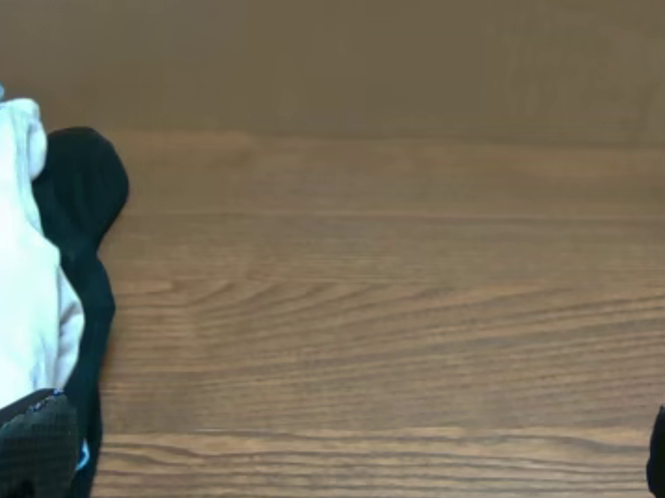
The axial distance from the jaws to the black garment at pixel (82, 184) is 13.6 inches.
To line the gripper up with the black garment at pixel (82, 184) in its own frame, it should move 8.5 inches to the left and 4.3 inches down.
